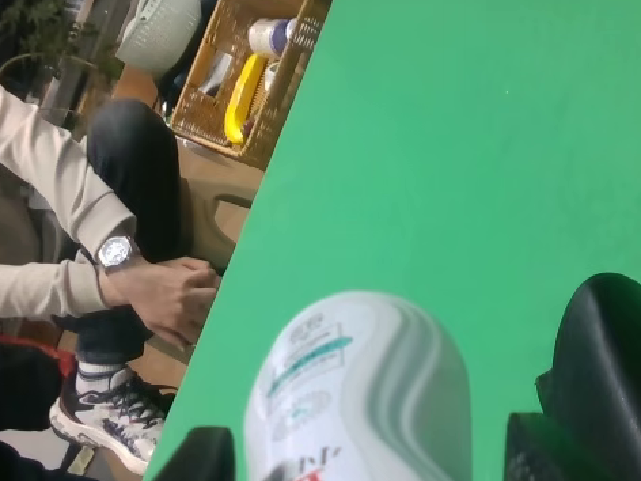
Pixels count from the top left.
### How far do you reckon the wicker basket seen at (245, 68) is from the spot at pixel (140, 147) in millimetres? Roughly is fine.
Around 160 millimetres.

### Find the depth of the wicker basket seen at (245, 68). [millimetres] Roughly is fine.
Around 993 millimetres.

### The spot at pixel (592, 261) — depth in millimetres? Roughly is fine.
Around 396 millimetres.

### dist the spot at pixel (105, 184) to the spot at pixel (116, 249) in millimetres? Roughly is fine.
Around 98 millimetres.

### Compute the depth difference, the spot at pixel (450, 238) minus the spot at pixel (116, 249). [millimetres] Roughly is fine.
Around -488 millimetres.

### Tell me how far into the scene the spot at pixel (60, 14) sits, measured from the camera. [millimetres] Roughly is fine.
Around 2460 millimetres.

